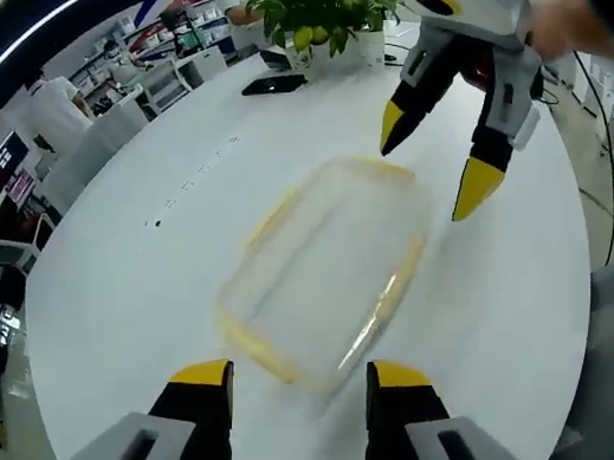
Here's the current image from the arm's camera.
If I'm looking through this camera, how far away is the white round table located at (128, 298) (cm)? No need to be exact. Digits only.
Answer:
27
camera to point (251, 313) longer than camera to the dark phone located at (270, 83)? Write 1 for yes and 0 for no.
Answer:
0
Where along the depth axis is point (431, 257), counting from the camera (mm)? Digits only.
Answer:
218
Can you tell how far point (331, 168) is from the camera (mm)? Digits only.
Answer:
318
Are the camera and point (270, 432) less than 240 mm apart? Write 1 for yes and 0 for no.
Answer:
1
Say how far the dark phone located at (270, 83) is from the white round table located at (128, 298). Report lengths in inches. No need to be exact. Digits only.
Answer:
22
